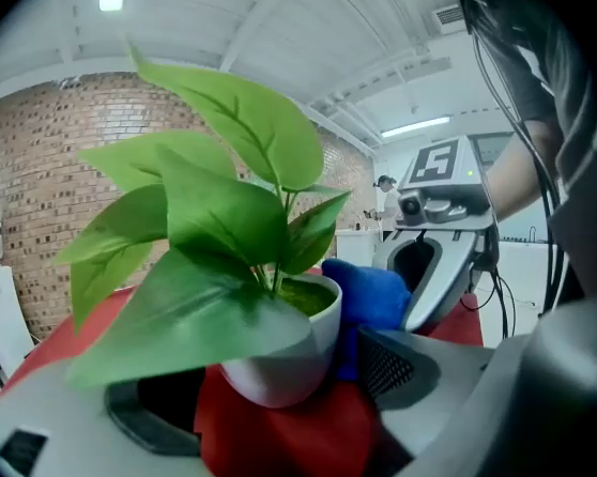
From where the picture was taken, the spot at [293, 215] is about 2.33m away.
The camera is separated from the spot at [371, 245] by 2.69m.
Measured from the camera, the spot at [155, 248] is 1.16m away.
